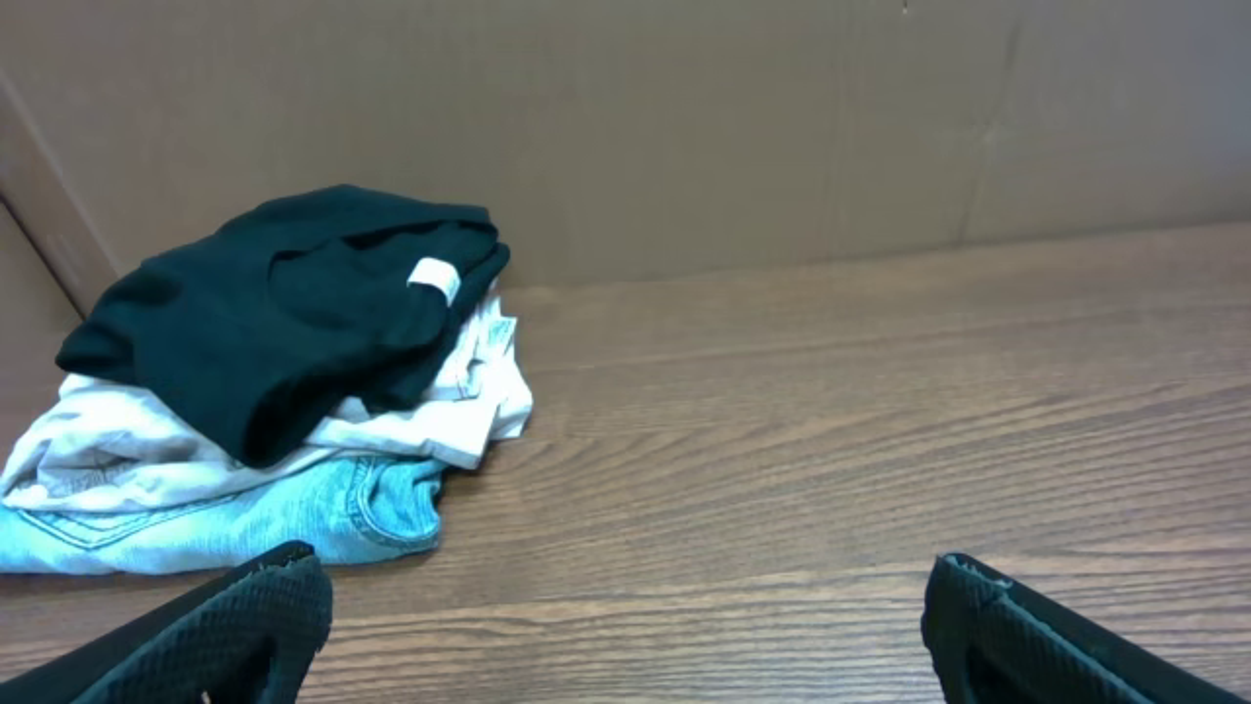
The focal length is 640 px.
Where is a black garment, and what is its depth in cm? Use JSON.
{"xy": [270, 321], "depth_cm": 34.5}
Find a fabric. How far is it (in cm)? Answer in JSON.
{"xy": [354, 507], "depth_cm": 31.4}
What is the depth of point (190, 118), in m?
0.516
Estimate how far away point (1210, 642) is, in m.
0.256
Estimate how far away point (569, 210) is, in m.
0.580
